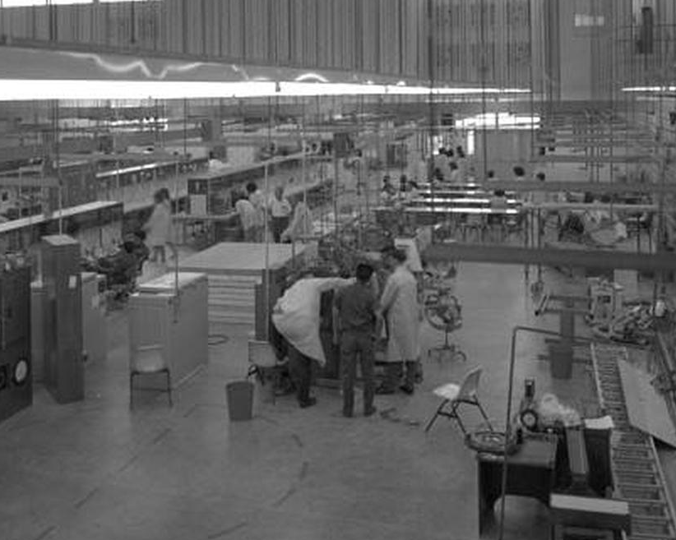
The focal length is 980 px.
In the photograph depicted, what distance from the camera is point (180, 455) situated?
831 centimetres

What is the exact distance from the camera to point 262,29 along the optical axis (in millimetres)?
12678

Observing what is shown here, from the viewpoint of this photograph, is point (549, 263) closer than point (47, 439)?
Yes

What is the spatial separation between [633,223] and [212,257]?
8690mm

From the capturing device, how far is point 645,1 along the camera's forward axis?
21461 mm

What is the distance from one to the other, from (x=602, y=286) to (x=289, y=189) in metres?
9.57

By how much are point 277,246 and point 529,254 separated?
1193cm

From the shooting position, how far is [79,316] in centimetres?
990

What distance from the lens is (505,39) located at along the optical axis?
23.3m

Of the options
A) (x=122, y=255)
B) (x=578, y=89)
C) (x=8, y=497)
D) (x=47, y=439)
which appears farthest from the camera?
(x=578, y=89)

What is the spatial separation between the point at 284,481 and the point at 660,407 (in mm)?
3090

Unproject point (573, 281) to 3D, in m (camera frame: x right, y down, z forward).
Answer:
(3.30, 0.16, 13.75)

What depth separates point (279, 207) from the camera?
1833cm

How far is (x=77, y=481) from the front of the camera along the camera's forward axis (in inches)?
306

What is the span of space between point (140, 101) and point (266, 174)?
5228 mm

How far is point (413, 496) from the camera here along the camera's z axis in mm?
7409

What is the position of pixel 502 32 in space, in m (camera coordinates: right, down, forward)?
(3.92, -5.68, 23.43)

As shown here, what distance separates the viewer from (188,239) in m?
19.7

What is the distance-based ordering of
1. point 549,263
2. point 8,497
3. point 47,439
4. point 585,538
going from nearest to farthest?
point 549,263 < point 585,538 < point 8,497 < point 47,439

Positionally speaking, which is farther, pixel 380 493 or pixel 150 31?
pixel 150 31

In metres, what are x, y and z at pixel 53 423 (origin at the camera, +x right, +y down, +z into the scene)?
(-2.65, 1.43, 9.20)

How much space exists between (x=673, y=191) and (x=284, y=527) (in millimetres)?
3457
